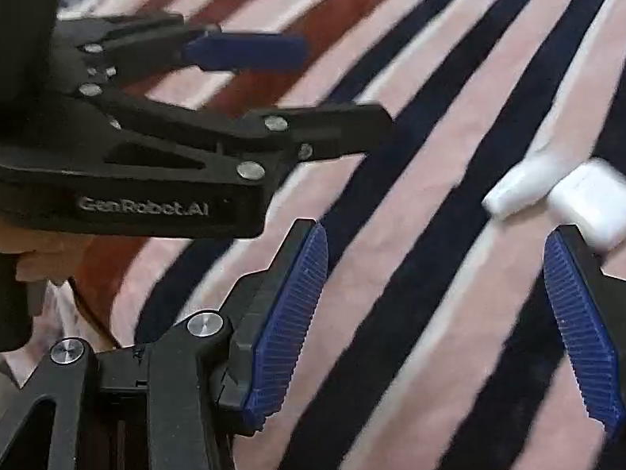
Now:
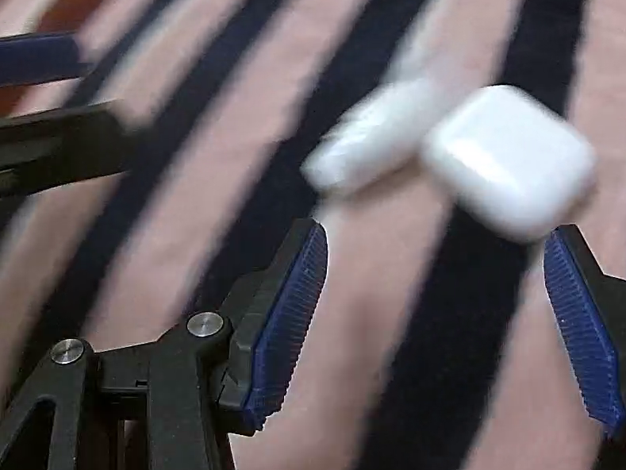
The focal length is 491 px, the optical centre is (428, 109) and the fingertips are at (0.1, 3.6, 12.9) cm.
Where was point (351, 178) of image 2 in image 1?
[506, 208]
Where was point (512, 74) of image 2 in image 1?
[603, 153]
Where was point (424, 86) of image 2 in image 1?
[551, 159]
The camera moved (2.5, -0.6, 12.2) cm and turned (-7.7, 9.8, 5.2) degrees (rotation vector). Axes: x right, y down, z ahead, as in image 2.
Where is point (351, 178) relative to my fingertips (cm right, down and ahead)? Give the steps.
Match in image 1: (506, 208)
Lens distortion: small
Corrected for the turn = (506, 208) rotated by (7.7, -9.8, -5.2) degrees = (426, 136)
Disparity in x = 426 - 351 = 75 px
Pixels from centre = 426 - 428 = -2 px
Depth = (focal length * move right - pixels from centre * move ahead) / disparity = (491 * 2.5 - (-2) * 12.2) / 75 = (1227.5 - (-24.4)) / 75 = 1251.9 / 75 = 16.7 cm
Right of the camera = (x - centre x) * depth / focal length = (351 - 428) * 16.7 / 491 = -2.6 cm
Down from the camera = (y - centre y) * depth / focal length = (178 - 109) * 16.7 / 491 = 2.3 cm
From the fingertips = (right, down, depth) - fingertips = (-2.6, 2.3, 16.7) - (0.1, 3.6, 12.9) = (-2.7, -1.3, 3.8) cm
Between the fingers? no
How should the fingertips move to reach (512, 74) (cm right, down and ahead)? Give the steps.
Match in image 1: (603, 153)
Lens distortion: small
Corrected for the turn = (603, 153) rotated by (7.7, -9.8, -5.2) degrees = (513, 75)
Disparity in x = 513 - 512 = 1 px, too small to triangulate
Depth ~ 19.5 cm
Right of the camera = (x - centre x) * depth / focal length = (512 - 428) * 19.5 / 491 = 3.3 cm
Down from the camera = (y - centre y) * depth / focal length = (74 - 109) * 19.5 / 491 = -1.4 cm
From the fingertips = (right, down, depth) - fingertips = (3.3, -1.4, 19.5) - (0.1, 3.6, 12.9) = (3.2, -5.0, 6.6) cm
Between the fingers? no
